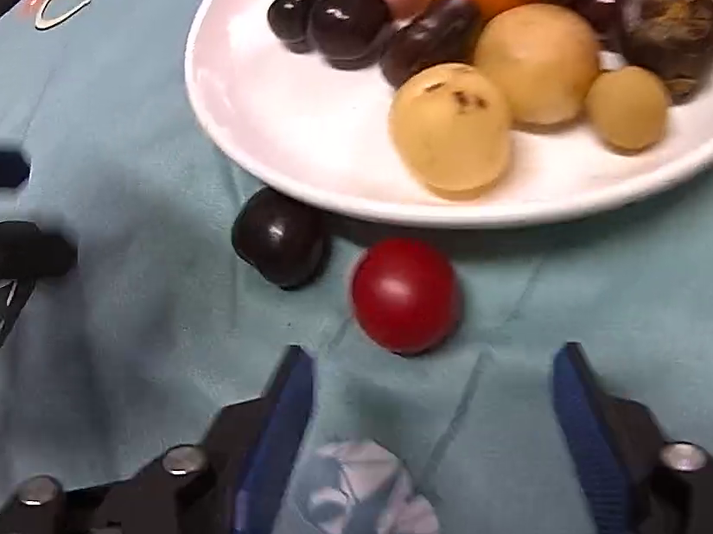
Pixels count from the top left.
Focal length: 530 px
[request] Would the dark plum have to shift left in the image to move horizontally toward the red fruit at column 404, row 295?
[reply] no
[request] To make the red fruit at column 404, row 295's bounding box enclose the dark plum as well, do you extend it on the left or right side?
[reply] left
